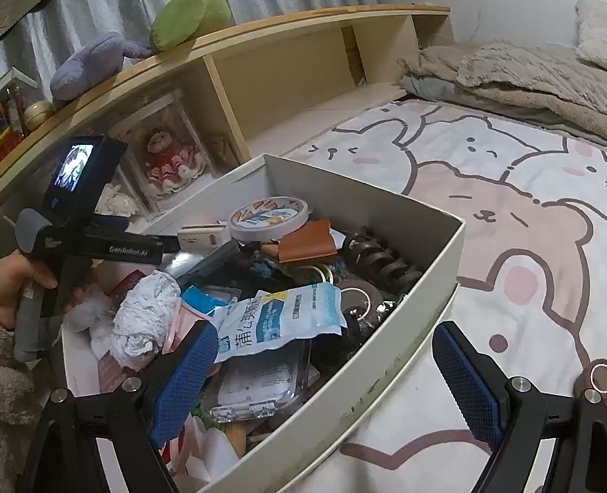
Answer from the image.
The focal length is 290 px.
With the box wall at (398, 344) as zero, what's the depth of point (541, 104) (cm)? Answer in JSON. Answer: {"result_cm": 27.9}
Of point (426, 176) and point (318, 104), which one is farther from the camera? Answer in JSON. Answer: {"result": "point (318, 104)"}
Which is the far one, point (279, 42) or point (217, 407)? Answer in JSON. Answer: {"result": "point (279, 42)"}
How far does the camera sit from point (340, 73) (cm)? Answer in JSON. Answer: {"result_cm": 90.4}
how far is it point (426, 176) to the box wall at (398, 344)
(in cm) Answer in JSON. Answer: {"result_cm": 35.3}
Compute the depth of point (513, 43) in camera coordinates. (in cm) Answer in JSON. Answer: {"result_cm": 49.7}
